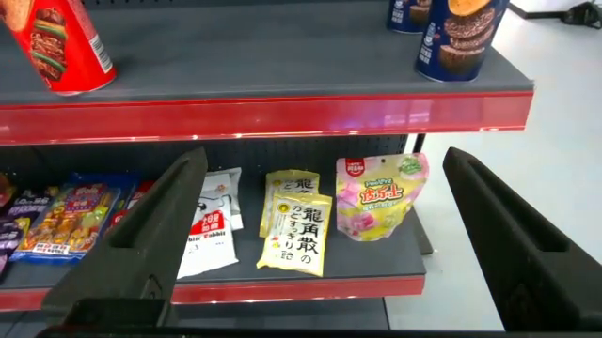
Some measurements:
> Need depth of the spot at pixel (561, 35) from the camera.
About 269.9 cm
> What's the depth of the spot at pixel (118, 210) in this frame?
About 71.4 cm
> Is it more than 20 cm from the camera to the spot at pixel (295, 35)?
Yep
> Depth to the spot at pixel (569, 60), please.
About 240.9 cm
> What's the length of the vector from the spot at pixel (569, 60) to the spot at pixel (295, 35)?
About 297.8 cm
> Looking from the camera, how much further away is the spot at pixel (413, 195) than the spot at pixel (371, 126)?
About 30.2 cm
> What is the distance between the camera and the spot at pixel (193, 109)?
About 31.0 cm
